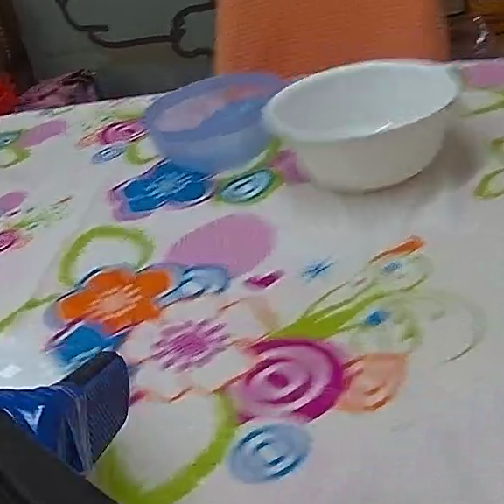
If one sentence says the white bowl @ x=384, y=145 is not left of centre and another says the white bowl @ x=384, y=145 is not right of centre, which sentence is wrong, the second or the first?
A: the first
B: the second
B

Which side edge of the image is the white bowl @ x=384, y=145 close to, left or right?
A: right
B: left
A

